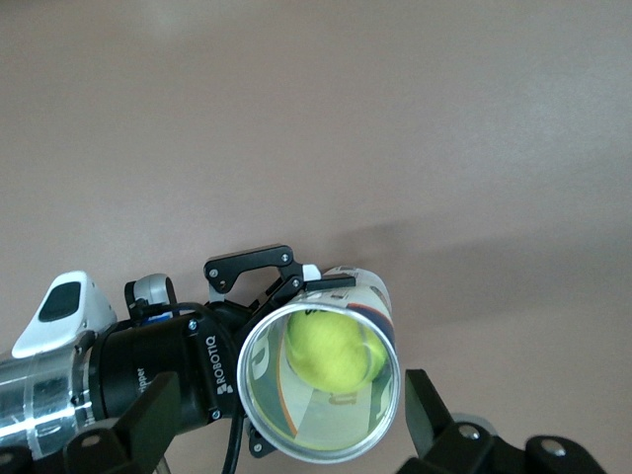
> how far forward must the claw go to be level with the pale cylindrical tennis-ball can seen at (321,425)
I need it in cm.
About 5.8 cm along the axis.
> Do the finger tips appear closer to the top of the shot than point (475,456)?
Yes.
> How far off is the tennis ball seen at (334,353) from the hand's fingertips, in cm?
Distance is 7.5 cm.
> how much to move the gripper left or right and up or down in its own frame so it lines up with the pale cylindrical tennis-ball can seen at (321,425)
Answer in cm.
It's 1.3 cm right and 5.9 cm down in the gripper's frame.
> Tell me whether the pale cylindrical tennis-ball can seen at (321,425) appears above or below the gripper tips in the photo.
The pale cylindrical tennis-ball can seen at (321,425) appears below the gripper tips in the photo.
